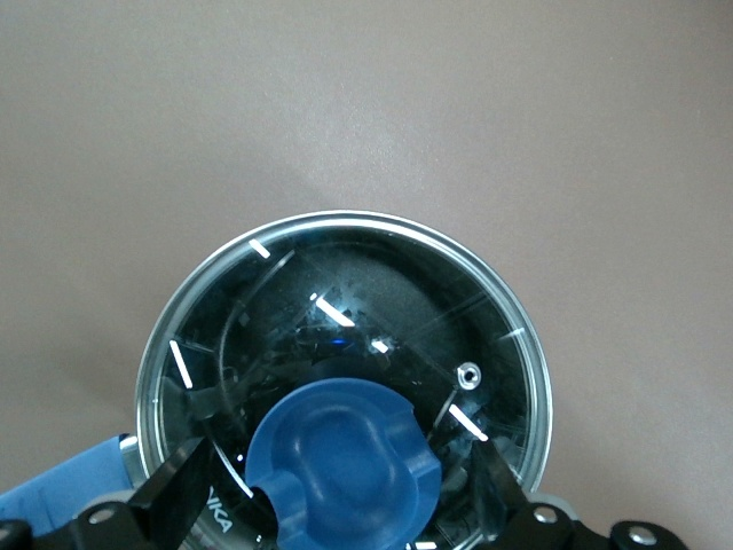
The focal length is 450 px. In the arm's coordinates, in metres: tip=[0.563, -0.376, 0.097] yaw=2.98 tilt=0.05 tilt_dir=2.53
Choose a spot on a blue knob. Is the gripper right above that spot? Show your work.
Blue knob: at (343, 460)
Spot straight below the gripper: (342, 447)
Error right in the image ≈ 0.001 m
Error up in the image ≈ 0.007 m, after correcting for the viewing angle (in raw pixels, the point is below the landing spot)
Image right, in the arm's axes = (cos(yaw), sin(yaw)) = (cos(2.98), sin(2.98)) = (-0.987, 0.161)
Image up, in the arm's axes = (-sin(yaw), cos(yaw)) = (-0.161, -0.987)
Move = error right * image right + error up * image up = 0.001 * (-0.987, 0.161) + 0.007 * (-0.161, -0.987) = (-0.002, -0.007) m
New position = tip + move = (0.563, -0.376) + (-0.002, -0.007) = (0.561, -0.383) m
Length of the move = sqrt((-0.002)^2 + (-0.007)^2) = 0.007 m
Lined up (within 0.02 m)? 0.007 < 0.02, so yes
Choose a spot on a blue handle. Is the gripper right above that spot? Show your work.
Blue handle: at (64, 492)
Spot straight below the gripper: (342, 447)
Error right in the image ≈ -0.117 m
Error up in the image ≈ -0.026 m
Image right, in the arm's axes = (cos(yaw), sin(yaw)) = (cos(2.98), sin(2.98)) = (-0.987, 0.161)
Image up, in the arm's axes = (-sin(yaw), cos(yaw)) = (-0.161, -0.987)
Move = error right * image right + error up * image up = -0.117 * (-0.987, 0.161) + (-0.026) * (-0.161, -0.987) = (0.120, 0.007) m
New position = tip + move = (0.563, -0.376) + (0.120, 0.007) = (0.683, -0.369) m
Length of the move = sqrt(0.120^2 + 0.007^2) = 0.120 m
Lined up (within 0.02 m)? 0.120 >= 0.02, so no
